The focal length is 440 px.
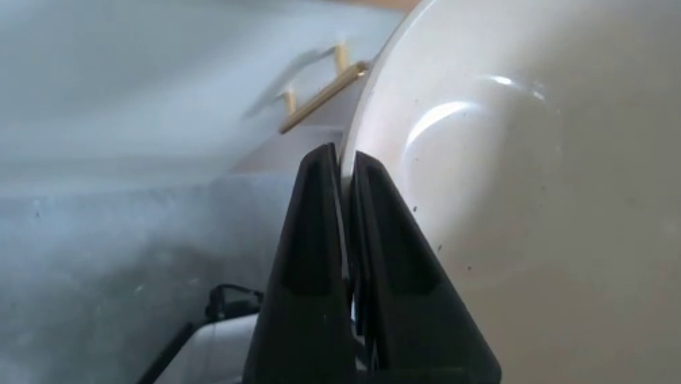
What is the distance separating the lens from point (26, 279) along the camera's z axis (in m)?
0.727

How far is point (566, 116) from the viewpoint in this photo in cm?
16.8

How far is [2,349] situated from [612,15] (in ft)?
3.035

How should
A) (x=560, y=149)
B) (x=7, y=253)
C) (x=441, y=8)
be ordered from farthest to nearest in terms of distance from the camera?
(x=7, y=253) > (x=560, y=149) > (x=441, y=8)

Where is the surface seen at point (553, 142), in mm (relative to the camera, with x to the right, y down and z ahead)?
(80, -19, 171)

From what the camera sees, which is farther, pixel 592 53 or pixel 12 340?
pixel 12 340

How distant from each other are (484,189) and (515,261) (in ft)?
0.098

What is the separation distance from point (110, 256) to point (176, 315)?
17.6 centimetres

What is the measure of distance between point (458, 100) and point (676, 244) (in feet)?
0.291

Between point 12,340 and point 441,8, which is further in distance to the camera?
point 12,340

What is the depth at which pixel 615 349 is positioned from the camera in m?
0.152

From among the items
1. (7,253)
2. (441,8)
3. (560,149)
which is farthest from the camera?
(7,253)

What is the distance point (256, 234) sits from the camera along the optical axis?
95.1 cm

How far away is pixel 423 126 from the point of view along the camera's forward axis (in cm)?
15.8

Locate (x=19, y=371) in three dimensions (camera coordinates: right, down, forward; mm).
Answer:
(-552, 309, 721)

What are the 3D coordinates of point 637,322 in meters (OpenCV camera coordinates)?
(0.100, 0.044, 0.155)

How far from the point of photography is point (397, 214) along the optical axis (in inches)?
3.67

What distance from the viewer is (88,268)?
781 millimetres

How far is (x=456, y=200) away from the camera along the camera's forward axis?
0.167 metres

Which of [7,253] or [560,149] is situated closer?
[560,149]

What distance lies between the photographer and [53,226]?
74.8 cm

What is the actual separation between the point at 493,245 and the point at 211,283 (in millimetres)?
816

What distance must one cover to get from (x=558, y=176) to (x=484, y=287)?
51 millimetres
